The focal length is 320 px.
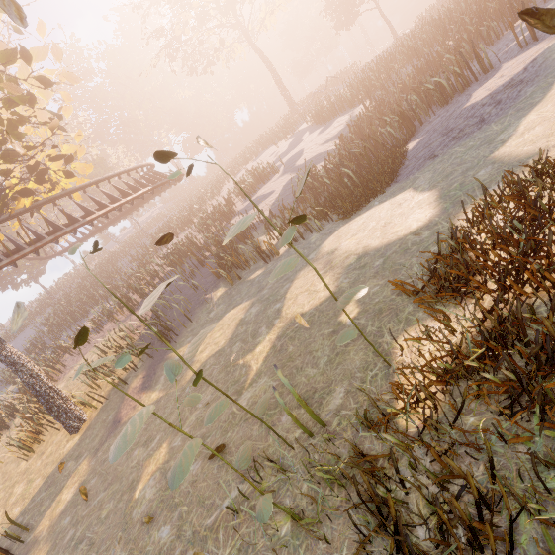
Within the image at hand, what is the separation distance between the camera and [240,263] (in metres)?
13.4

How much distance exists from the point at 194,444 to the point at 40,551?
8189 millimetres

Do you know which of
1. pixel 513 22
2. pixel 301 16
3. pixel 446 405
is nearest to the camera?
pixel 446 405

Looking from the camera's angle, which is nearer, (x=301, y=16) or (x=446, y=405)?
(x=446, y=405)

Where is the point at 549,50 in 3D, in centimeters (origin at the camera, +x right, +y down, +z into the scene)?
(697, -578, 853)

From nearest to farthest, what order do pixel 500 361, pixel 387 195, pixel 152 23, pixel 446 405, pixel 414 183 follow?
pixel 500 361
pixel 446 405
pixel 414 183
pixel 387 195
pixel 152 23

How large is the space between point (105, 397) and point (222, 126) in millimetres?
63864

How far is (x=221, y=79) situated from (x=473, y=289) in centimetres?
9277

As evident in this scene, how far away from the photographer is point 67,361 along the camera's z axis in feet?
68.0

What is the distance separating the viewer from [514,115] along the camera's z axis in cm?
685

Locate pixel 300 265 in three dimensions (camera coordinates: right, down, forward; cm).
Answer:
(67, -33, 936)

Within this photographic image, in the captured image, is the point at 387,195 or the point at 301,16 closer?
the point at 387,195

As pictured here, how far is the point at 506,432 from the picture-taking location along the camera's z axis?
2.21 metres

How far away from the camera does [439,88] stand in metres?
11.9

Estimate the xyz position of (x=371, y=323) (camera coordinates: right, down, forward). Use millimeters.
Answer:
(1352, 681, 4556)

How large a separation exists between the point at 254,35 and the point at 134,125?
3032cm

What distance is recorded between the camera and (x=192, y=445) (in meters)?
2.42

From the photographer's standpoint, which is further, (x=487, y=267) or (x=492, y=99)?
(x=492, y=99)

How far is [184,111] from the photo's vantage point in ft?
210

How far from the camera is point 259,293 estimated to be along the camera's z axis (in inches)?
400

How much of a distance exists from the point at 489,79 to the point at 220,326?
1180 cm

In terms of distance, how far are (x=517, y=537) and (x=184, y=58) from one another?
4227 centimetres

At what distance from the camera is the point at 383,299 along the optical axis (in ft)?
15.9
